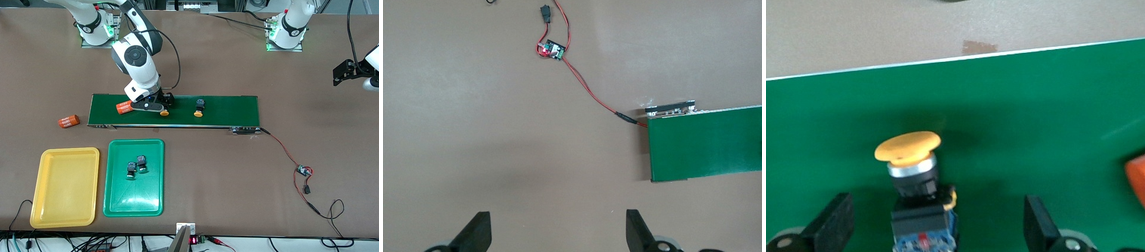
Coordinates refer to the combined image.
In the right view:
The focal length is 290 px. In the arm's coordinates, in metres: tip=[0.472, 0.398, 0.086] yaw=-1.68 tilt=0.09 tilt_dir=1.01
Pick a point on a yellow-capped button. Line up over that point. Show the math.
Yellow-capped button: pixel (918, 212)
Spot straight below the gripper: (941, 202)
Gap right in the picture ≈ -0.013 m
Gap up in the picture ≈ -0.004 m
Picture right, in the arm's axes = (cos(yaw), sin(yaw)) = (cos(-1.68), sin(-1.68)) = (-0.109, -0.994)
Picture up, in the arm's axes = (-sin(yaw), cos(yaw)) = (0.994, -0.109)
Move = gap right * picture right + gap up * picture up = -0.013 * (-0.109, -0.994) + (-0.004) * (0.994, -0.109) = (-0.003, 0.013) m
New position = tip + move = (0.472, 0.398) + (-0.003, 0.013) = (0.469, 0.411) m
Distance to move = sqrt((-0.003)^2 + 0.013^2) = 0.013 m
Lined up before moving (within 0.02 m)? 0.013 < 0.02, so yes
